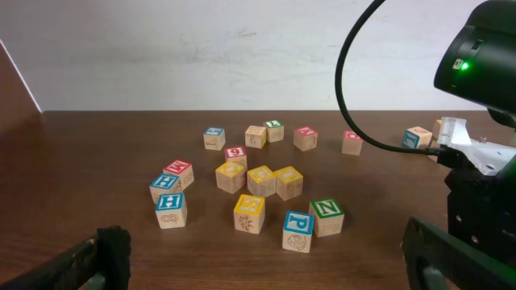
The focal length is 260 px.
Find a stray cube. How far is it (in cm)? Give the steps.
Pixel: (298, 228)
Endpoints: (295, 251), (300, 212)
Size in pixels = √((300 - 295)² + (251 - 212)²) = 39 px
True size ≈ 4.1 cm
Distance = focal length × true size / size in pixels = 260 × 4.1 / 39 = 27.3 cm
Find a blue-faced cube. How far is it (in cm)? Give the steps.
Pixel: (171, 205)
Endpoints: (169, 194), (173, 227)
Size in pixels = √((173 - 169)² + (227 - 194)²) = 33 px
True size ≈ 3.9 cm
Distance = focal length × true size / size in pixels = 260 × 3.9 / 33 = 30.7 cm
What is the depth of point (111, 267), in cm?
8.0
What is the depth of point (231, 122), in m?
0.572
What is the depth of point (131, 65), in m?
0.589
